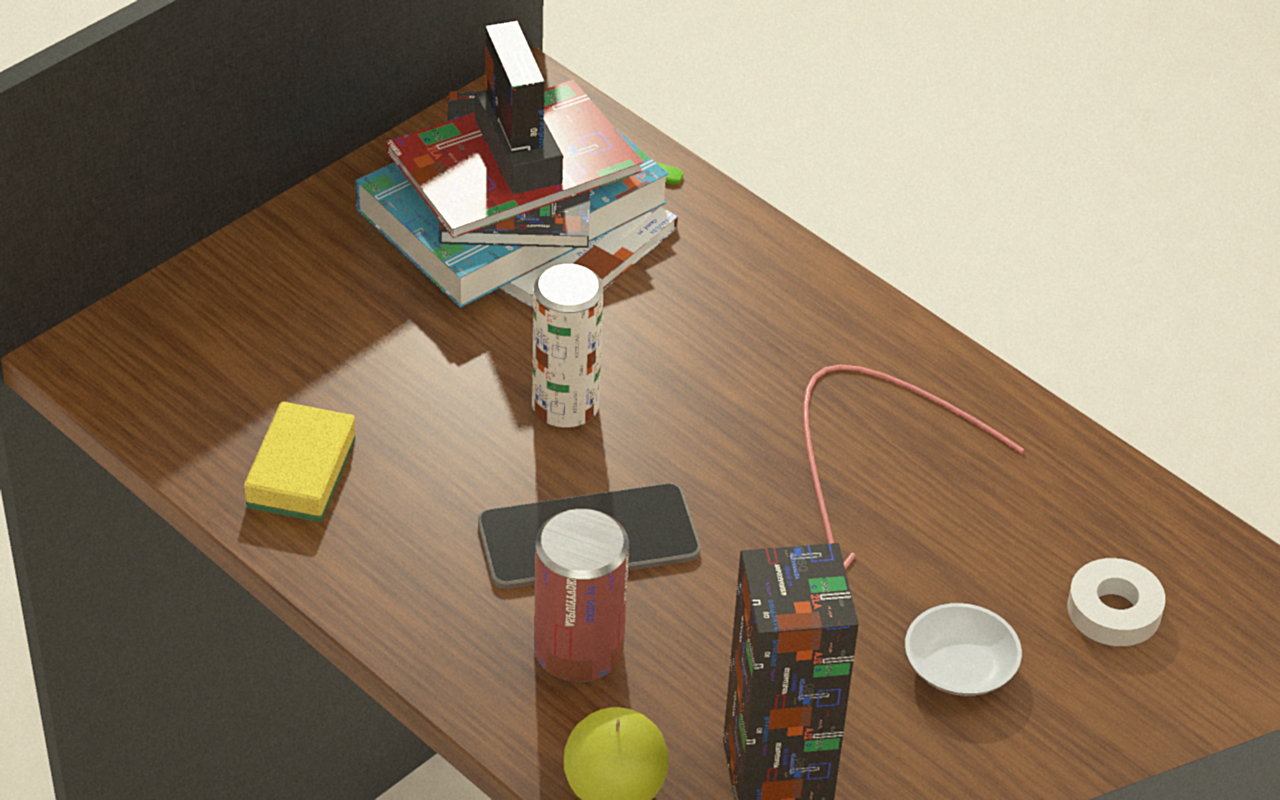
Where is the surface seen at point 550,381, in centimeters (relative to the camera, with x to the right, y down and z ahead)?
(-6.9, -1.4, 224.6)

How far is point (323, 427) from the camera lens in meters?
2.24

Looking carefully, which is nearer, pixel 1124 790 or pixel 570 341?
pixel 1124 790

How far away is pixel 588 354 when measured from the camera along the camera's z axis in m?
2.23

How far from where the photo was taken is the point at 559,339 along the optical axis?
2.21m

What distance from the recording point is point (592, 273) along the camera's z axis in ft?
7.27

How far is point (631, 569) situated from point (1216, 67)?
218.4 centimetres

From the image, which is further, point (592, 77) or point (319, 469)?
point (592, 77)

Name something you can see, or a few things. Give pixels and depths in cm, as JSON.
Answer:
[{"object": "phone", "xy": [636, 509], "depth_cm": 221.5}]

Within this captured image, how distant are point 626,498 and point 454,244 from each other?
0.28 meters

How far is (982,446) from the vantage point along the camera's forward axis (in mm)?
2287

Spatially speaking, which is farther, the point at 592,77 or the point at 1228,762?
the point at 592,77

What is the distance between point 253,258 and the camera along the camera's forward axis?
240.9cm

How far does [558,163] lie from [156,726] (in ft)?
2.49

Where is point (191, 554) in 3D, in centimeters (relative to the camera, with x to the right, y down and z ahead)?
(-41.1, 14.2, 265.6)

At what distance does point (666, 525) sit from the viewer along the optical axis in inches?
86.80

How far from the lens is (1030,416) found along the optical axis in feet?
7.59

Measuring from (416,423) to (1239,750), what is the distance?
2.237 feet
